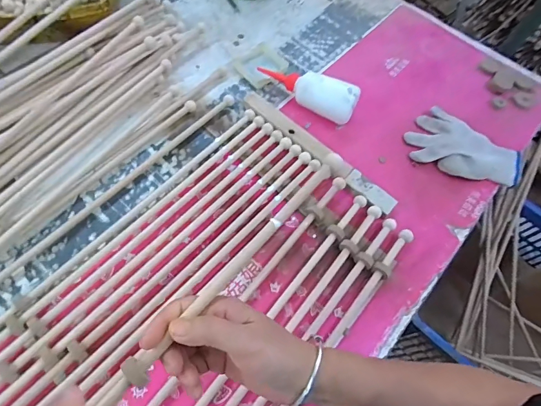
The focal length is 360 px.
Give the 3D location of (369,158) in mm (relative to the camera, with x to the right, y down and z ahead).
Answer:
(159, -72, 608)

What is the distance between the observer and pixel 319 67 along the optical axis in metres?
0.69

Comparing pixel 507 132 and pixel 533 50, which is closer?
pixel 507 132

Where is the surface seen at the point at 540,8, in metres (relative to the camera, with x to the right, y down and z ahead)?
(0.637, -0.462, 0.925)

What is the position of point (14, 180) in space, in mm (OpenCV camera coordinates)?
(-344, -30, 468)

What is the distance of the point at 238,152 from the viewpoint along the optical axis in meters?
0.56

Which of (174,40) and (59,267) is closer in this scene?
(59,267)

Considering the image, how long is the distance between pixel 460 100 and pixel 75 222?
701 millimetres

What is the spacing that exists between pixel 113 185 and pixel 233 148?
18.7cm

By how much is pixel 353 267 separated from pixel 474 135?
0.32 m

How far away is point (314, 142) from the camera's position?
576 millimetres

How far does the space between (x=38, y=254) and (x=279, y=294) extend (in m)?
0.32

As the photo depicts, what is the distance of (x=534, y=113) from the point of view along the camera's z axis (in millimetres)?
681

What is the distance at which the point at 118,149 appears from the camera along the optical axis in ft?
1.78

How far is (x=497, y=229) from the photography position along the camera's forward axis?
912 millimetres

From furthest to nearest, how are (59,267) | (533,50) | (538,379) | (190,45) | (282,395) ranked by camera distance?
(533,50), (538,379), (190,45), (59,267), (282,395)

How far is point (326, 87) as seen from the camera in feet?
1.92

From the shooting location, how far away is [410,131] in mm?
635

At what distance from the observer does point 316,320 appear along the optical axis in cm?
46.6

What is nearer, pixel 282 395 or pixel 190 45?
pixel 282 395

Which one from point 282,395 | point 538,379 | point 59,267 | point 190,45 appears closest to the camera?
point 282,395

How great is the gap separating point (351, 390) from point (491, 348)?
3.292ft

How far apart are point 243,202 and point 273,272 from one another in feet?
0.36
